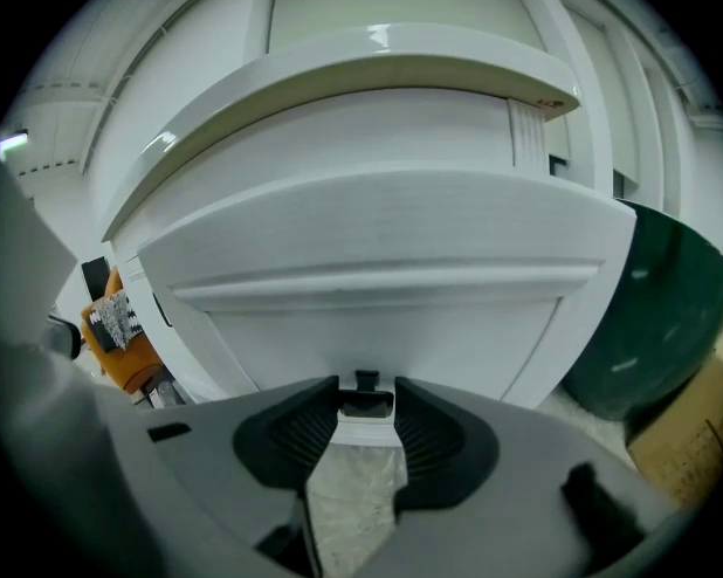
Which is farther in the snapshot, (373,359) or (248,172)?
(248,172)

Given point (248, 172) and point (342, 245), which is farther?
point (248, 172)

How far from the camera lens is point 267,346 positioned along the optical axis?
0.325 feet

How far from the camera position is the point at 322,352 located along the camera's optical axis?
97mm

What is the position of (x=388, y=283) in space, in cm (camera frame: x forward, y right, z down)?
(6.6, 1.0, -0.2)

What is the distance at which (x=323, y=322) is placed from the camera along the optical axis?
0.087m

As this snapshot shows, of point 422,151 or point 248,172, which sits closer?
point 422,151

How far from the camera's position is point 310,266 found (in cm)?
6.8

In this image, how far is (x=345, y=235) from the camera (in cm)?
6.1

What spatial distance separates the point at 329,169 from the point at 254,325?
14.9cm

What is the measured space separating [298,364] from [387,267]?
0.270 ft

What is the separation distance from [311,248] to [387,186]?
1.38 inches

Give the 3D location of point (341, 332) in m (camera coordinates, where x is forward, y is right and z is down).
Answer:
(0.089, -0.011, 0.023)

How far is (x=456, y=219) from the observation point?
53 mm

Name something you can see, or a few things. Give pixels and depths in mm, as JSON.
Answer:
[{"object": "small black drawer handle", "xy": [366, 398], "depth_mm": 96}]

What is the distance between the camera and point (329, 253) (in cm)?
6.5

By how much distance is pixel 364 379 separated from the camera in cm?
9.9

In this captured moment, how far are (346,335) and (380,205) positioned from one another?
0.063 metres
